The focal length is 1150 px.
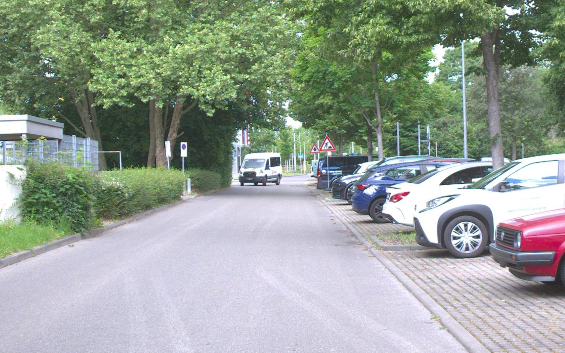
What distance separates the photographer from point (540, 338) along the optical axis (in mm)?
9935

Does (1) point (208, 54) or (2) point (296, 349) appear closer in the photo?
(2) point (296, 349)

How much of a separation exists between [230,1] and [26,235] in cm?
3717

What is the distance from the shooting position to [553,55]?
65.3 feet

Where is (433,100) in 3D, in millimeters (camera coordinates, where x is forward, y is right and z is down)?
(54718, 7175, -3579)

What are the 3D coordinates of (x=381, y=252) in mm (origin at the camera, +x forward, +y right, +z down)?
(20160, 1728, 1324)

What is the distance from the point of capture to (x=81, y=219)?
917 inches

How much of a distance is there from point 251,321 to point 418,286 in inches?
141

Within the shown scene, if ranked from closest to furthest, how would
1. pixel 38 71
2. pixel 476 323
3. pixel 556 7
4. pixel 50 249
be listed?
pixel 476 323, pixel 50 249, pixel 556 7, pixel 38 71

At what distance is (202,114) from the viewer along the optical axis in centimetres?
6581

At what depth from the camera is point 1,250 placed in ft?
56.3

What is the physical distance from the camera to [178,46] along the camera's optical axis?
174 ft

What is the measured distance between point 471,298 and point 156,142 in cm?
5300

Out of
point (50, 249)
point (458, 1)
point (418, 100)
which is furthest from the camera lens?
point (418, 100)

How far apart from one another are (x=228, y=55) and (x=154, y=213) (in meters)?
20.6

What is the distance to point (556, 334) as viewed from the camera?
9938 mm

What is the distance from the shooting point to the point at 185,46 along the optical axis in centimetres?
5503

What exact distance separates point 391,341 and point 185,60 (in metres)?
44.7

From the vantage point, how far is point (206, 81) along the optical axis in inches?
2101

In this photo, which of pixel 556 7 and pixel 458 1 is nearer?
pixel 458 1

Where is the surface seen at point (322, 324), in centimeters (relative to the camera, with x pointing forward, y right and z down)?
(1121, 39, 143)

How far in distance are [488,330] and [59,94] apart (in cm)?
6060

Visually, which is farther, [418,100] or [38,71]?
[38,71]
